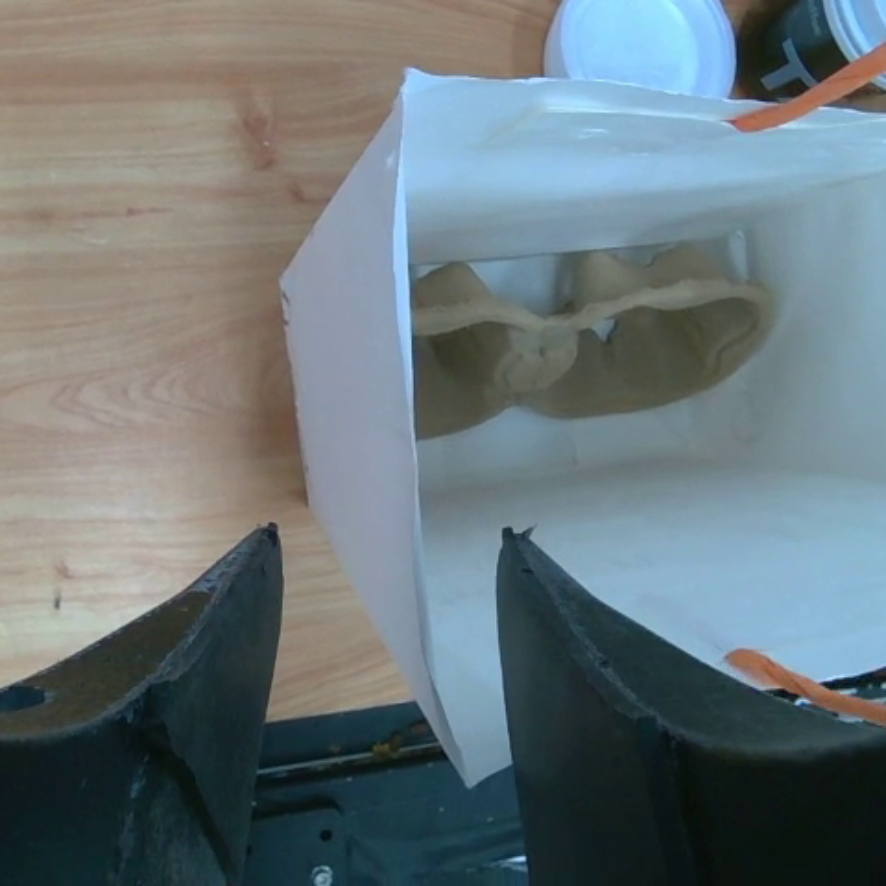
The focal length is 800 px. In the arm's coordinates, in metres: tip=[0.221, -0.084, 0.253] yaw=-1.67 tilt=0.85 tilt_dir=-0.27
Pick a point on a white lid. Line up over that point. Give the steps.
White lid: pixel (656, 45)
Where the gripper would land: (289, 456)
Error right in the image ≈ 0.172 m
Error up in the image ≈ 0.202 m
Image right, in the arm's axes = (cos(yaw), sin(yaw)) = (cos(-1.67), sin(-1.67)) = (-0.099, -0.995)
Image up, in the arm's axes = (-sin(yaw), cos(yaw)) = (0.995, -0.099)
Move = error right × image right + error up × image up = 0.172 × (-0.099, -0.995) + 0.202 × (0.995, -0.099) = (0.184, -0.191) m
New position = tip + move = (0.221, -0.084) + (0.184, -0.191) = (0.405, -0.275) m
Distance to move = √(0.184² + (-0.191)²) = 0.265 m
Already lined up (within 0.02 m)? 0.265 ≥ 0.02, so no
